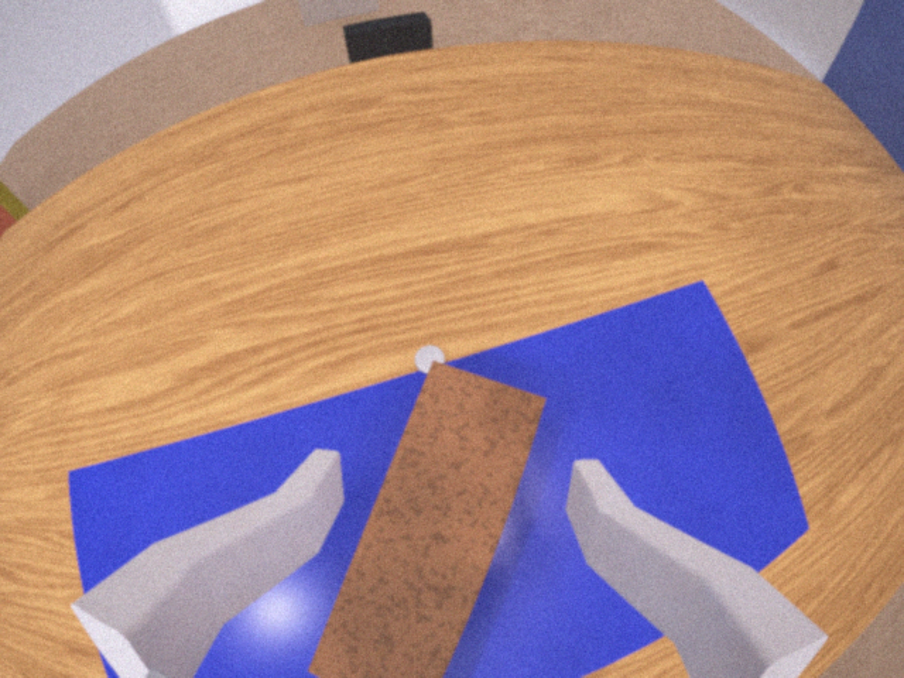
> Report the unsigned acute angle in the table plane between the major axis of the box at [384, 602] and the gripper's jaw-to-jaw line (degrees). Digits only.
72
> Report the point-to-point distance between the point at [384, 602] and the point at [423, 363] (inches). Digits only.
6.2
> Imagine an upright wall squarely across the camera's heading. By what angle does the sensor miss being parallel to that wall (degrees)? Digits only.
66
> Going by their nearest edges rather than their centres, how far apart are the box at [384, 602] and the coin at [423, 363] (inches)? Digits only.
0.2
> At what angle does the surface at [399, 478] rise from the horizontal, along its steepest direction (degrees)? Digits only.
0
